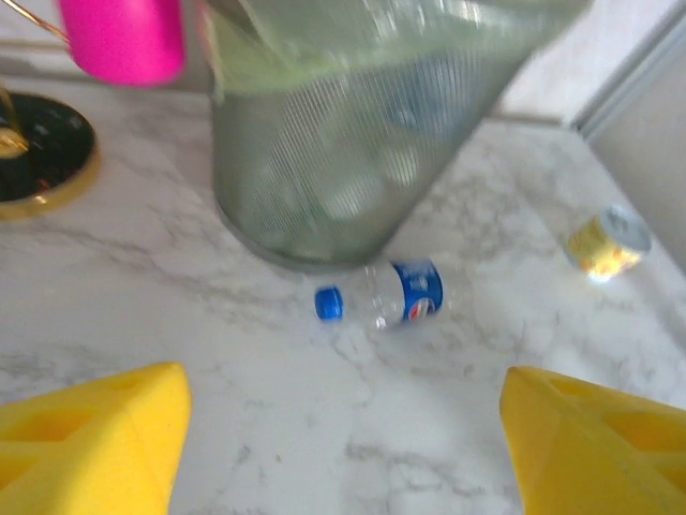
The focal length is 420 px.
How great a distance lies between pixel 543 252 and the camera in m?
0.544

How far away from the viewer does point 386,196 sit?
333mm

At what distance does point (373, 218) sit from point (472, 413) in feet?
0.670

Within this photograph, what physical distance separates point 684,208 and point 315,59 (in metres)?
0.714

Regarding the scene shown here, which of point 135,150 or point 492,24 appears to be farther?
point 135,150

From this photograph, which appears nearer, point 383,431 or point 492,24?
point 492,24

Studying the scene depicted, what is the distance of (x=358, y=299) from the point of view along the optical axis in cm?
42.2

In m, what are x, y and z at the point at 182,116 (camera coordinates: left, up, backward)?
(0.189, 0.166, -0.498)

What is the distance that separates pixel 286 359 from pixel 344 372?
0.175 ft

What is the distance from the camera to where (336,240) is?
1.235 feet

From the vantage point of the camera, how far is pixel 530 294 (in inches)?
19.50

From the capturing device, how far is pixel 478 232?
530mm

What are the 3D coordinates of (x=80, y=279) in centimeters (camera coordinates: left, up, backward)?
(22.3, -2.0, -35.6)

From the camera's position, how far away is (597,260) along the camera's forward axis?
522 mm

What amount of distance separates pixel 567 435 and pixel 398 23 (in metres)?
0.183

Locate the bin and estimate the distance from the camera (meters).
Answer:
[323,161], 0.293 meters

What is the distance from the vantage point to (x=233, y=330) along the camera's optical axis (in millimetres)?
369

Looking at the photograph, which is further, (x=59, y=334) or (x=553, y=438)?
(x=59, y=334)
